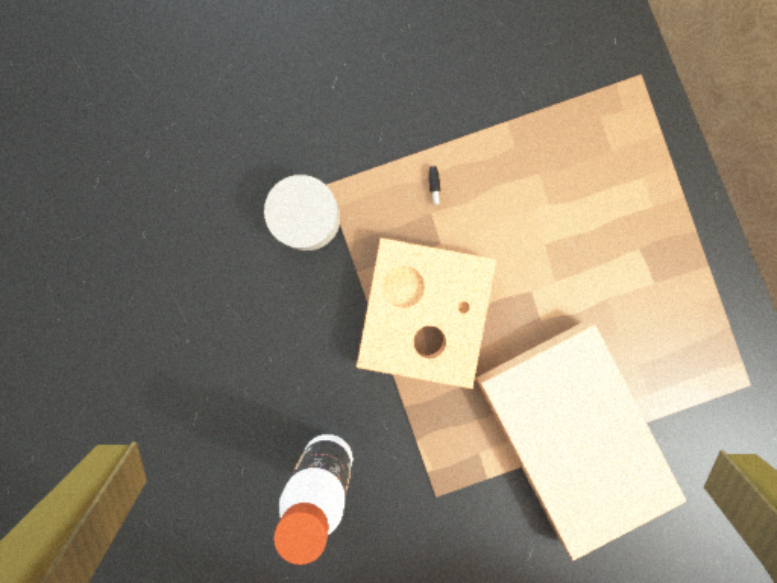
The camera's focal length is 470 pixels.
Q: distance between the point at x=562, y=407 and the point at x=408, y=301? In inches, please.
6 inches
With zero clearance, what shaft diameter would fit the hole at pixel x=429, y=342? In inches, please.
1 inch
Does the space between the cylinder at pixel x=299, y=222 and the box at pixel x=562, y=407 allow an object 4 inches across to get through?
yes
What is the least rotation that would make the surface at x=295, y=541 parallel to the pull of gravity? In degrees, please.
90°
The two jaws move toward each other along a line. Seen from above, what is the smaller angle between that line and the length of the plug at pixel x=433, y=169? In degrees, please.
84°
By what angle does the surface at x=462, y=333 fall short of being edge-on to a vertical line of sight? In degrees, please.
90°
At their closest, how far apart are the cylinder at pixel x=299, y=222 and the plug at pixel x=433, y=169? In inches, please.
3 inches
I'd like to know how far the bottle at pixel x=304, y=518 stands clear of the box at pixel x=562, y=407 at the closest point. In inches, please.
5 inches
